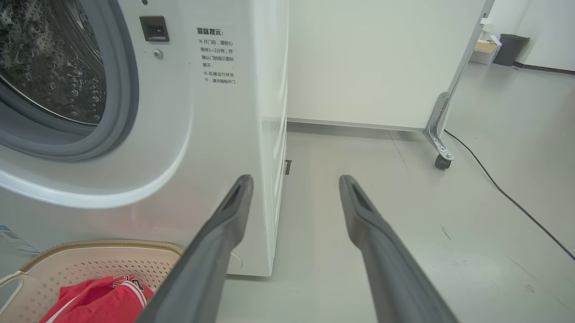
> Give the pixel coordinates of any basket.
<90, 264>
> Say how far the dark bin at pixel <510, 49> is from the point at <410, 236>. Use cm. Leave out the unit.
284.2
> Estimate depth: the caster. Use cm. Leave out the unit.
76.6
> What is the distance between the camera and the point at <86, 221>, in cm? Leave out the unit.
33.7
